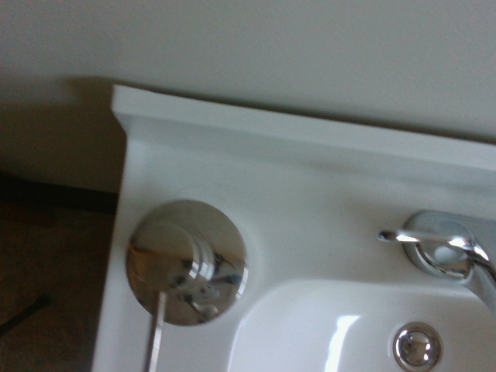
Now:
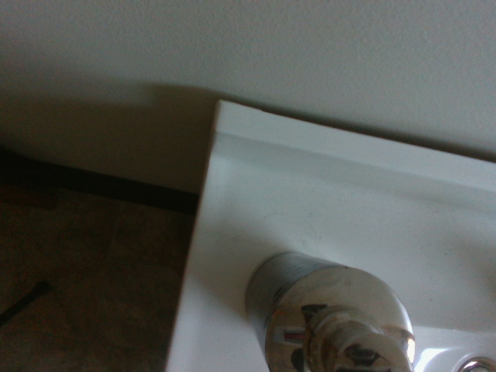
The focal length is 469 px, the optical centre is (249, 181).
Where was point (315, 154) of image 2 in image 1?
[205, 128]
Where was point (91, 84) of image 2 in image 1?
[26, 86]
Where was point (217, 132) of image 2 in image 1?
[116, 113]
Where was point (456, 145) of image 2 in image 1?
[328, 114]
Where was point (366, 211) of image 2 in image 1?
[269, 180]
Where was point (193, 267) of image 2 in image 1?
[117, 237]
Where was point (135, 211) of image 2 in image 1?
hidden
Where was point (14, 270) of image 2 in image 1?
[16, 286]
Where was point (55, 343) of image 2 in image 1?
[57, 354]
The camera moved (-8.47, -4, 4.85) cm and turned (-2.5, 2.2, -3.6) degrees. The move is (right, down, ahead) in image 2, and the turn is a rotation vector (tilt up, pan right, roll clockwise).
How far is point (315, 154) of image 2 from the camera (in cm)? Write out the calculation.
Match in image 1: (205, 128)
Lens distortion: small
With the camera's turn undone = (205, 128) rotated by (2.5, -2.2, 3.6) degrees = (191, 104)
Parallax in x = 191 − 315 = -124 px
Pixels from centre = 191 − 249 = -58 px
Depth = (focal length × move right − pixels from centre × move ahead) ÷ parallax = (469 × (-8.47) − (-58) × 4.85) ÷ (-124) = (-3972.43 − (-281.3)) ÷ (-124) = -3691.13 ÷ (-124) = 29.8 cm
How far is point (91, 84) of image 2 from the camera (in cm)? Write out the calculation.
Match in image 1: (26, 86)
Lens distortion: small
With the camera's turn undone = (26, 86) rotated by (2.5, -2.2, 3.6) degrees = (8, 48)
Parallax in x = 8 − 91 = -83 px
Pixels from centre = 8 − 249 = -241 px
Depth = (focal length × move right − pixels from centre × move ahead) ÷ parallax = (469 × (-8.47) − (-241) × 4.85) ÷ (-83) = (-3972.43 − (-1168.85)) ÷ (-83) = -2803.58 ÷ (-83) = 33.8 cm
